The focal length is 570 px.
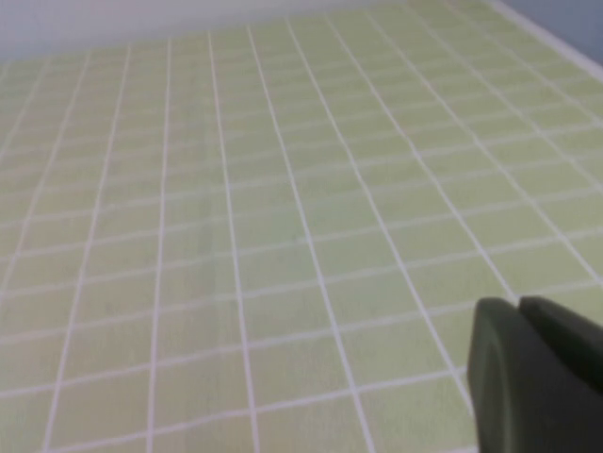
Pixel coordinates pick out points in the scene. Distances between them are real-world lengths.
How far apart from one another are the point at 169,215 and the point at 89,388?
0.157 metres

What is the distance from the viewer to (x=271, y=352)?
1.053 ft

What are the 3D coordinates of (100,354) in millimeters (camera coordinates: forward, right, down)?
(332, -115, 67)

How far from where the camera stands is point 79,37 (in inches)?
28.75

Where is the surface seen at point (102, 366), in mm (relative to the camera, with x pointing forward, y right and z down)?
(325, -111, 72)

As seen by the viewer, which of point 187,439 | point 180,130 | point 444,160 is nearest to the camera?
point 187,439

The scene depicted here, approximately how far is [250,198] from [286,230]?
0.173 feet

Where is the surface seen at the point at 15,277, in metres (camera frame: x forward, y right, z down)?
(0.393, -0.194, 0.027)

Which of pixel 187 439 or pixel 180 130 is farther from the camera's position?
pixel 180 130

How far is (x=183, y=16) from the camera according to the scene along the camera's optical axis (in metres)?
0.739

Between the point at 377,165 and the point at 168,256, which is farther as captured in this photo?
the point at 377,165

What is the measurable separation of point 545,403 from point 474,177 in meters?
0.375

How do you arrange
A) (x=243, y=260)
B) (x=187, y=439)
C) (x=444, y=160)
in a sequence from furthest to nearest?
(x=444, y=160) > (x=243, y=260) > (x=187, y=439)

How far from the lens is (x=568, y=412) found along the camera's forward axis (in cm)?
7.7

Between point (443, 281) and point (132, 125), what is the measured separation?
1.160 feet

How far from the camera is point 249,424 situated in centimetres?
28.7

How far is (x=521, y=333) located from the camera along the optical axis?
10.0 cm

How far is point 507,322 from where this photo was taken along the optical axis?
0.341ft

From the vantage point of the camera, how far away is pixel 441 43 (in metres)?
0.640

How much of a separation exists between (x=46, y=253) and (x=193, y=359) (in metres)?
0.161

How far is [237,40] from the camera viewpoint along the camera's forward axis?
2.338 feet

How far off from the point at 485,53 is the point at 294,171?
28.3 cm

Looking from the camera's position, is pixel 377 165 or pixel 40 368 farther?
pixel 377 165
